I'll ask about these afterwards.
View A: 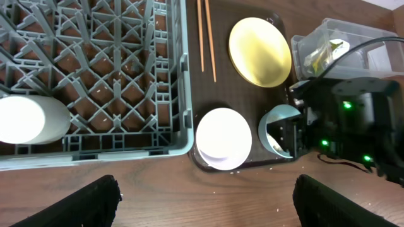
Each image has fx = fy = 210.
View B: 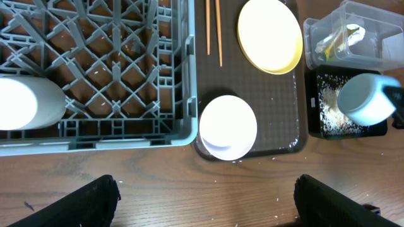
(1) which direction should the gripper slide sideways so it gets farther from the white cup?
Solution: left
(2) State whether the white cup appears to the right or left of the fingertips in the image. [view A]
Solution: left
